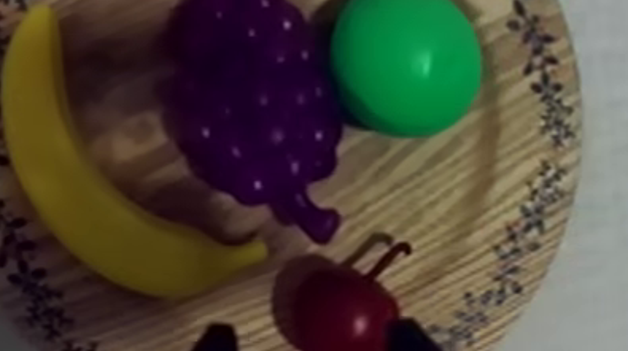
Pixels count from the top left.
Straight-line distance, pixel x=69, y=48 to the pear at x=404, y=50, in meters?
0.158 meters
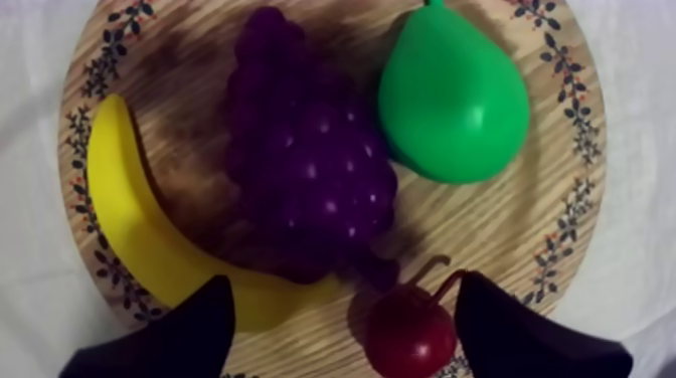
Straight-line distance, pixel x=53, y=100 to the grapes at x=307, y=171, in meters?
0.175 meters
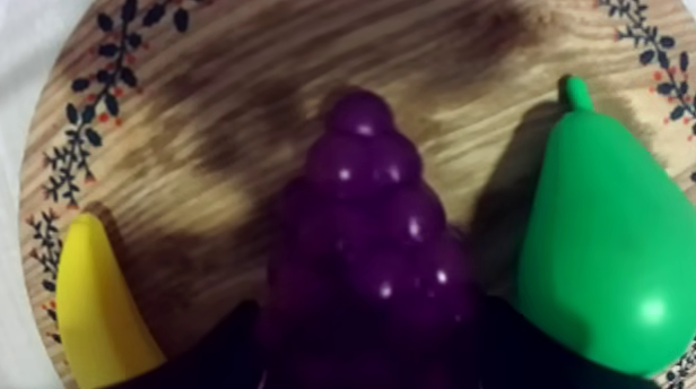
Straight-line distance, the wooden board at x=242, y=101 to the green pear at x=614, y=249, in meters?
0.120 meters
